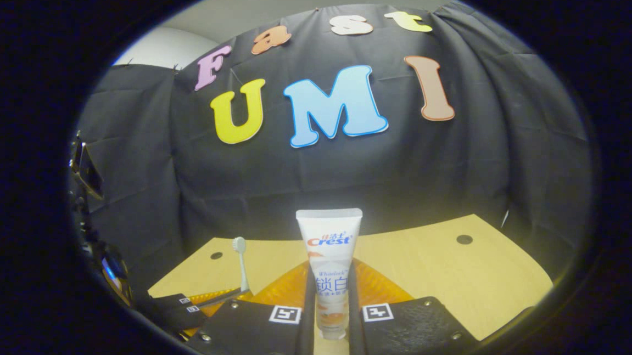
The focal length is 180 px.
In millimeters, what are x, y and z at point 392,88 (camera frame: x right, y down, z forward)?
(262, -366, 509)

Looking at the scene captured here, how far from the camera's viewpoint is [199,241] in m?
0.780

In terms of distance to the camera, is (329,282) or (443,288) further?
(443,288)

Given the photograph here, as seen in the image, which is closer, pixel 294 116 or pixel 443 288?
pixel 443 288

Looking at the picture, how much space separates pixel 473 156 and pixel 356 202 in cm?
50.4

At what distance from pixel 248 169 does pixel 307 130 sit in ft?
0.986

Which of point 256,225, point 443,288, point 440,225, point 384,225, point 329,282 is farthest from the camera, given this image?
point 256,225

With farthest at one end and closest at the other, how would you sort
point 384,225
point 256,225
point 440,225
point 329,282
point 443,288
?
point 256,225 → point 384,225 → point 440,225 → point 443,288 → point 329,282

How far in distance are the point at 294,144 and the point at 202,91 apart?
0.702 m

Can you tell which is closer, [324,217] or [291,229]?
[324,217]

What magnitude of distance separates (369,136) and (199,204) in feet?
2.893

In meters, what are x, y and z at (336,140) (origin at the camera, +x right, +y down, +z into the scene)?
(0.070, -0.146, 0.590)

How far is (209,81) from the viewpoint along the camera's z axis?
70.2 cm

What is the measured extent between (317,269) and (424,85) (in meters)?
0.699

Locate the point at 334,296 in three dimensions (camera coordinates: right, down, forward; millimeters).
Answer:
(12, 106, 108)

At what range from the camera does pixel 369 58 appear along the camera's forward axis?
1.679 feet

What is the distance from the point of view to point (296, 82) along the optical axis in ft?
1.999

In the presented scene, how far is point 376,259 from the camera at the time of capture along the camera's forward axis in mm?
398

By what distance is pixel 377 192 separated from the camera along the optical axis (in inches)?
22.54

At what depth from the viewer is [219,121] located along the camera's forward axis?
0.700m

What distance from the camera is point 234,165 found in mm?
700

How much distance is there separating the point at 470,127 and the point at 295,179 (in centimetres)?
72.5

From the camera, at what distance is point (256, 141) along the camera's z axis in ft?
2.205
